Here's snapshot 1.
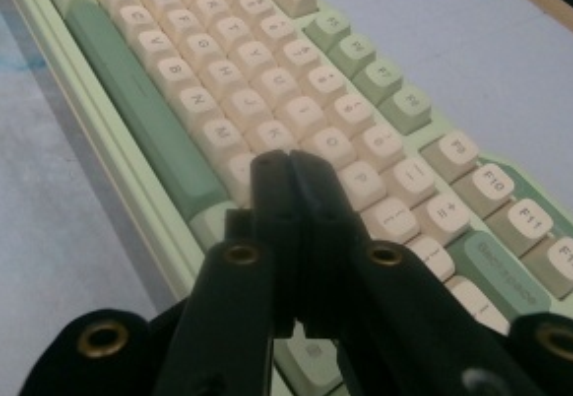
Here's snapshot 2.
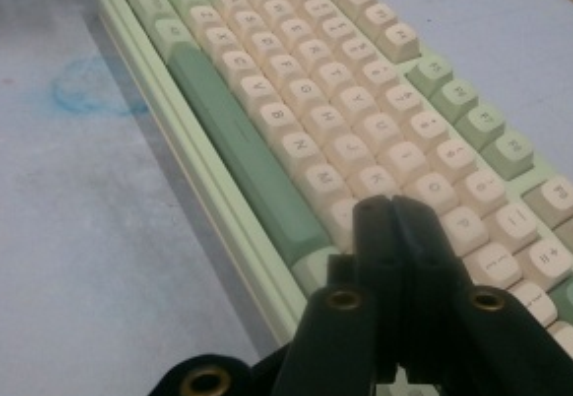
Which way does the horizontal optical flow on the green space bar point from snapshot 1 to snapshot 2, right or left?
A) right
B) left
A) right
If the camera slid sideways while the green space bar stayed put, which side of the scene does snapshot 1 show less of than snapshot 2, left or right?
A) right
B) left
B) left
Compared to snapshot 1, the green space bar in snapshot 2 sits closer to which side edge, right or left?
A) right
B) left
A) right
